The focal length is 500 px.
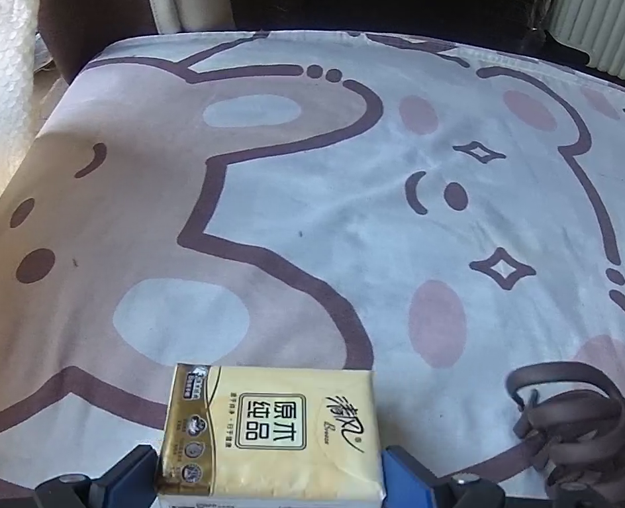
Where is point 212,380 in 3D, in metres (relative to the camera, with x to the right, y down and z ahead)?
(-0.034, 0.043, 0.161)

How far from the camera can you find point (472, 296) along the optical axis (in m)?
0.238

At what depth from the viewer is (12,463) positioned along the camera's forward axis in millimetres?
170

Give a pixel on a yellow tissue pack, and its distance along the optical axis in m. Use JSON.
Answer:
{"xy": [271, 440], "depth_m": 0.146}

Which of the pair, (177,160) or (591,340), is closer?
(591,340)

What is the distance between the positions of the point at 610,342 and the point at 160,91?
0.335m

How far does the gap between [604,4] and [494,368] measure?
784 millimetres

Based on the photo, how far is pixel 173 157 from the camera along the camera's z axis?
29.4 centimetres

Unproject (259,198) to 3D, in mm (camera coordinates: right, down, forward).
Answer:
(-29, -31, 272)

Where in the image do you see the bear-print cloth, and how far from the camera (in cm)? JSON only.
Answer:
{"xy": [337, 202], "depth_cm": 27.2}

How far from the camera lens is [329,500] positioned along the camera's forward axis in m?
0.134

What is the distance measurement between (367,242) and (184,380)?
129mm

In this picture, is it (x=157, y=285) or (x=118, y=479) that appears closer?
(x=118, y=479)

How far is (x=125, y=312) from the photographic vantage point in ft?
0.723

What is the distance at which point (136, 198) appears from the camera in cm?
27.0

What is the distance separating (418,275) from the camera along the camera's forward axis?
24.4cm

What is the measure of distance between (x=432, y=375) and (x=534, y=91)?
300 millimetres

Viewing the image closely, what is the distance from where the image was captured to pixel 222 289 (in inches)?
9.08

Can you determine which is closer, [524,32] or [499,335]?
[499,335]
